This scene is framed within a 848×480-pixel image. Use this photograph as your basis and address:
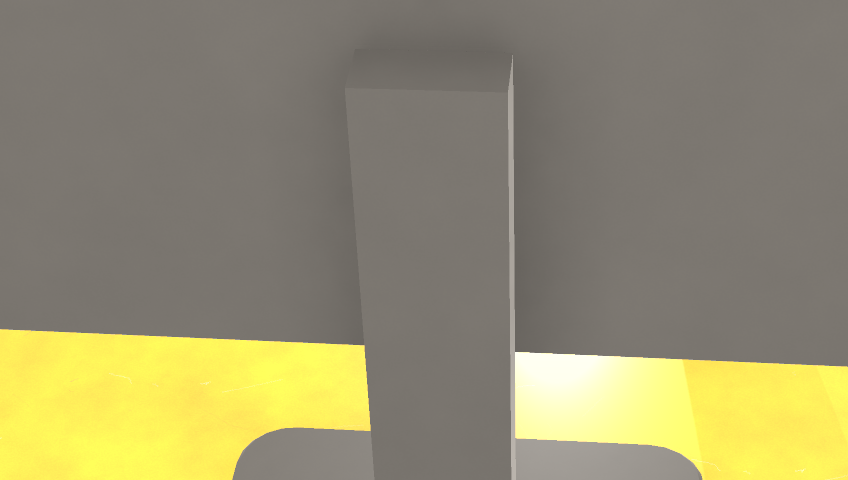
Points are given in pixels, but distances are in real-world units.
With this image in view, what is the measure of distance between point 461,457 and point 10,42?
23.4 centimetres

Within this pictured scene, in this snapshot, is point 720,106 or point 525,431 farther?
point 525,431

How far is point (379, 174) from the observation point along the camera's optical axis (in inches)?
24.23

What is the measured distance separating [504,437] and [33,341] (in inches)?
13.34

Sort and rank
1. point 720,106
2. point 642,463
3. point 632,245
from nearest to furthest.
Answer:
point 720,106, point 632,245, point 642,463

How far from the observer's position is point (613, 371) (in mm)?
893

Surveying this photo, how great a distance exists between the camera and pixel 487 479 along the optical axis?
70.2 cm

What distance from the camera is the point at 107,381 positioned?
2.957 ft

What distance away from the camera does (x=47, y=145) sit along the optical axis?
2.154 feet

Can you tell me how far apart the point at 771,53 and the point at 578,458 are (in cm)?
28.9

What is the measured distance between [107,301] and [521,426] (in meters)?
0.247

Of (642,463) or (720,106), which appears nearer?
(720,106)

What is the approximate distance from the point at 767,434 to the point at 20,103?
402 mm

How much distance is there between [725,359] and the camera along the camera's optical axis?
685 mm

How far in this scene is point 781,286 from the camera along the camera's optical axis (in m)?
0.660

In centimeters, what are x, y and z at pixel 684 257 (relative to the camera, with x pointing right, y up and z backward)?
(9.7, -0.7, -65.7)

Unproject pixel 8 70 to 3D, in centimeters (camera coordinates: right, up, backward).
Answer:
(-15.0, 6.1, -63.8)

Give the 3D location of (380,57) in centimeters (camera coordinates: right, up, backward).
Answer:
(-1.5, 6.3, -60.9)

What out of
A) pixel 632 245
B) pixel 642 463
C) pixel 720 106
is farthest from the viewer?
pixel 642 463

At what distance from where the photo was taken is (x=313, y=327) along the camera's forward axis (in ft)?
2.289

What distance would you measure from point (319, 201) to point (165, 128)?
6.3cm

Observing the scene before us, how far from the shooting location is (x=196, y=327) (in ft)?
2.311
